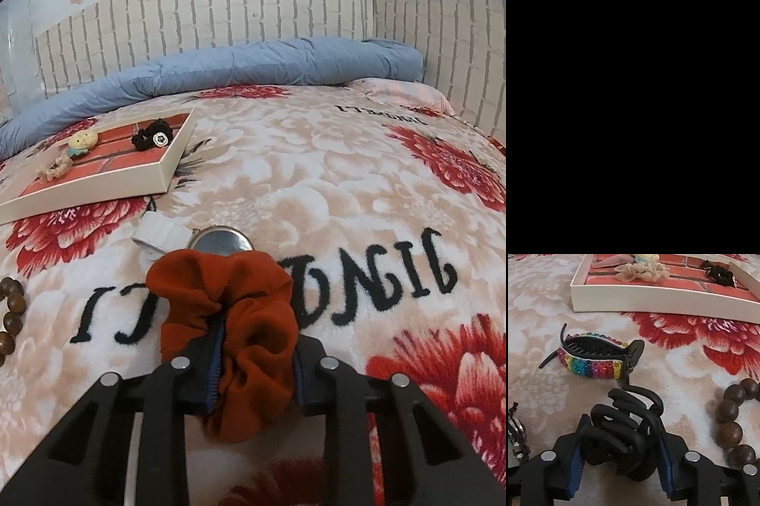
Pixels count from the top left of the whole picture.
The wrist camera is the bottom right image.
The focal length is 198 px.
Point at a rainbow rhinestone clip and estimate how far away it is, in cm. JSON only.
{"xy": [591, 358], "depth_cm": 15.3}
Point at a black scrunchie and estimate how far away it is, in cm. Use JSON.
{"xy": [720, 271], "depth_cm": 32.9}
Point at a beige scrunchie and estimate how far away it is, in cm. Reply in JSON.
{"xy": [640, 271], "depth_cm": 26.7}
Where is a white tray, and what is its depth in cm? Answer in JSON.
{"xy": [679, 308], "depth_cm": 22.0}
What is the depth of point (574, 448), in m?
0.082
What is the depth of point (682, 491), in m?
0.061
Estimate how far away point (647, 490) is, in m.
0.102
